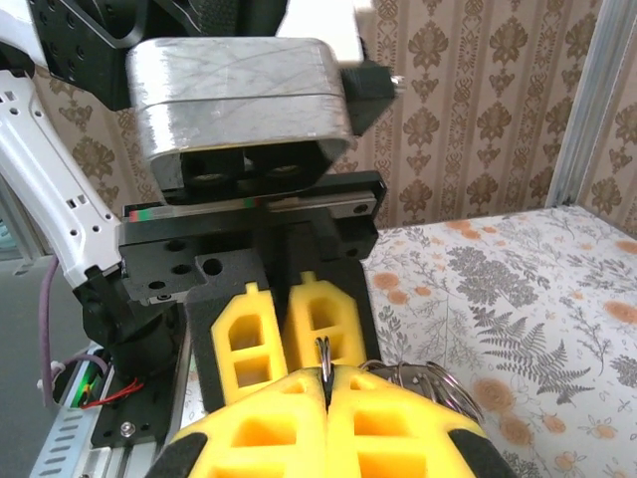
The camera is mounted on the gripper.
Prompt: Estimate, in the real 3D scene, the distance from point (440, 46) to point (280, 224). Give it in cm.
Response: 63.2 cm

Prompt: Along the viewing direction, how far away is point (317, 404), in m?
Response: 0.072 m

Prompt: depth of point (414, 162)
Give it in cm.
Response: 73.7 cm

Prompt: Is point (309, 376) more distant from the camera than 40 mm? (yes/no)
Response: yes

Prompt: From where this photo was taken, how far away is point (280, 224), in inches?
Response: 5.1 in

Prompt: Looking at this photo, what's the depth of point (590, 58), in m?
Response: 0.680 m

